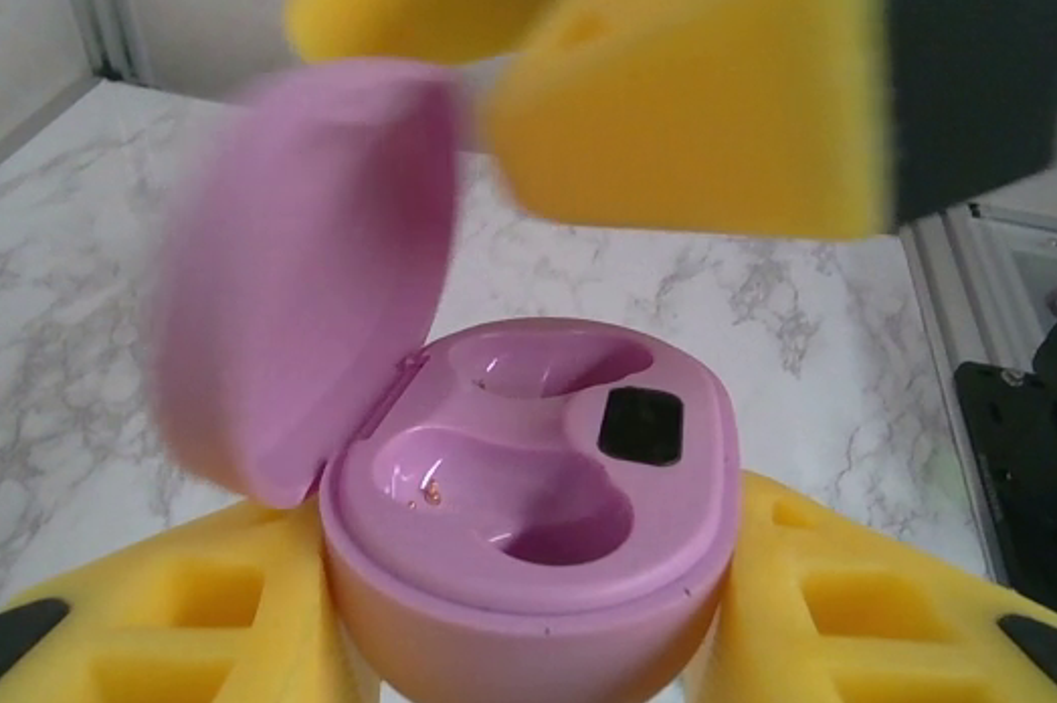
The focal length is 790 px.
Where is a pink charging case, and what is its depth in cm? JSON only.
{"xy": [524, 479], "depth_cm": 7.7}
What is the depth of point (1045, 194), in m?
0.669
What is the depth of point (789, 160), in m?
0.072
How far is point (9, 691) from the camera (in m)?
0.051
